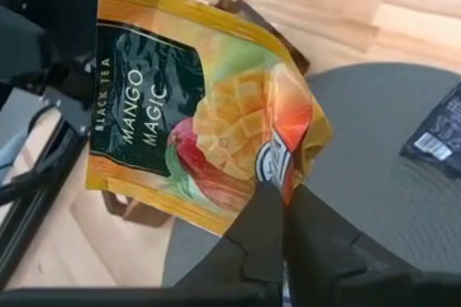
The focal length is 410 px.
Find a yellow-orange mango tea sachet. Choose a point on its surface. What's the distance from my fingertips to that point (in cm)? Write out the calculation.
Where the fingertips would meet: pixel (279, 201), depth: about 10.9 cm
Yellow-orange mango tea sachet: pixel (199, 117), depth: about 10.9 cm
Ahead = object depth - fingertip depth = 10.9 - 10.9 = 0.0 cm
Right of the fingertips: about -2.1 cm
Down from the fingertips: about -2.2 cm
Straight-line distance = sqrt(ahead^2 + right^2 + down^2) = sqrt(0.0^2 + (-2.1)^2 + (-2.2)^2) = 3.0 cm
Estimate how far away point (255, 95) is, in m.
0.104
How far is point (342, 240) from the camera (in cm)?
7.2
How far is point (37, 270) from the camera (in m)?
0.574
